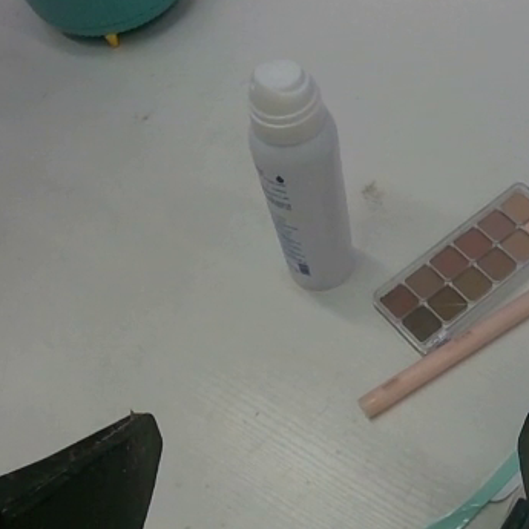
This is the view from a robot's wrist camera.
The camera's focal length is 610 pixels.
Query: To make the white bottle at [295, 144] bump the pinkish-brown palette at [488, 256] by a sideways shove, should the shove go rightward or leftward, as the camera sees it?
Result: rightward
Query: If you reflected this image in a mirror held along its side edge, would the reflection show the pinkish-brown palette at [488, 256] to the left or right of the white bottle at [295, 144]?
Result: left
